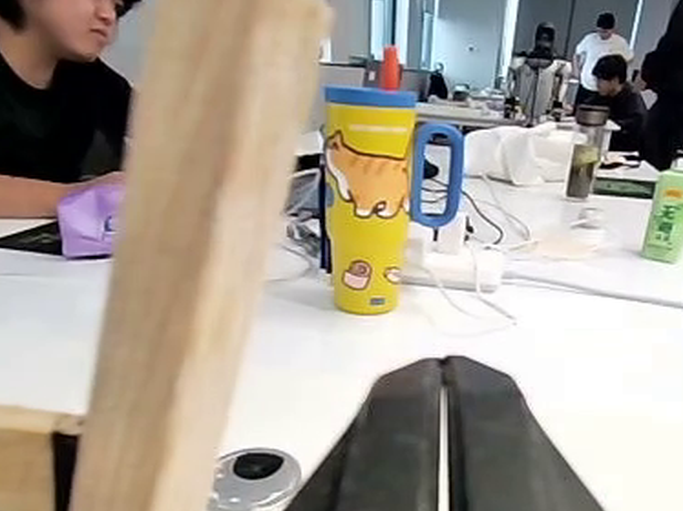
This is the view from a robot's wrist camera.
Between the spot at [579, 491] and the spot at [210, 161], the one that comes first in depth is the spot at [579, 491].
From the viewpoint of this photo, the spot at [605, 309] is 0.520 m away.
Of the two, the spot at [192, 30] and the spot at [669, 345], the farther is the spot at [669, 345].
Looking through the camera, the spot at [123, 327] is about 0.106 m away.
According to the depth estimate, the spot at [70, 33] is 1.054 m from the camera.
